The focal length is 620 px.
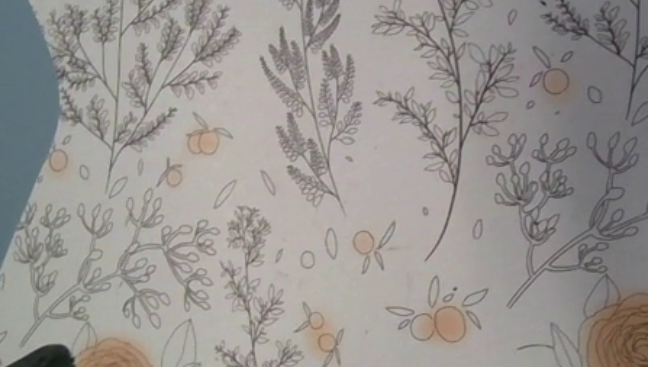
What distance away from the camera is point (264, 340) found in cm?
24.3

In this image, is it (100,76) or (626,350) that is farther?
(100,76)

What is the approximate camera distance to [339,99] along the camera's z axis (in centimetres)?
23.4

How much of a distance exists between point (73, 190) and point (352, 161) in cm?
12.2

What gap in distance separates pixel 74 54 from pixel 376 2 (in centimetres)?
13.1

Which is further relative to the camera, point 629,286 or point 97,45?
point 97,45

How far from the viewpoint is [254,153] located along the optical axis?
0.24 metres

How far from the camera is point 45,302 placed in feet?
0.89

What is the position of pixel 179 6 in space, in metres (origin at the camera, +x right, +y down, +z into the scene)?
(-0.059, -0.072, 0.254)

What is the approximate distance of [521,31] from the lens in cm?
21.4

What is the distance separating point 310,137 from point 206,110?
45mm

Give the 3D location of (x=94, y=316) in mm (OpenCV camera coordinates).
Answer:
(-94, 54, 265)

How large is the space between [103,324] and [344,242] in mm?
108

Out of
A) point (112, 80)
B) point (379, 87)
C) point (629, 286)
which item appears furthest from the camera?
point (112, 80)

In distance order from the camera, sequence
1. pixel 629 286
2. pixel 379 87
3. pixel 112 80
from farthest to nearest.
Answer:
pixel 112 80, pixel 379 87, pixel 629 286

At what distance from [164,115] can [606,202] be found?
6.75 inches

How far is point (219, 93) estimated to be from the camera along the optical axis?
0.815 feet

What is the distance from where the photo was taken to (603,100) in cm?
20.6

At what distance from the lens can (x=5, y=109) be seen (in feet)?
0.31

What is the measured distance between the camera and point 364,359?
0.760 ft

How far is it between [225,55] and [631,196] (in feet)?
0.52

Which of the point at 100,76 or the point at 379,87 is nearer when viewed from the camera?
the point at 379,87

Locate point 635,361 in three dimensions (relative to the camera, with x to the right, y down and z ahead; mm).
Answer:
(105, 60, 204)
